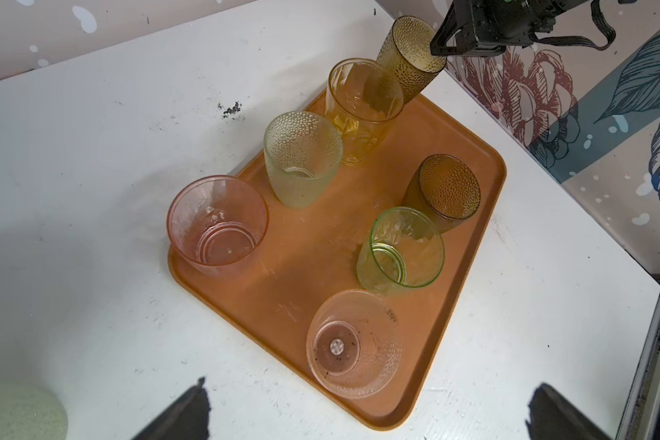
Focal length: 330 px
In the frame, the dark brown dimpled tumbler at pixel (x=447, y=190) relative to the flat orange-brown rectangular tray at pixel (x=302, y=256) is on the right.
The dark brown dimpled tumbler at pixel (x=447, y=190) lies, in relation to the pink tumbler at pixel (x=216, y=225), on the right side of it in the image.
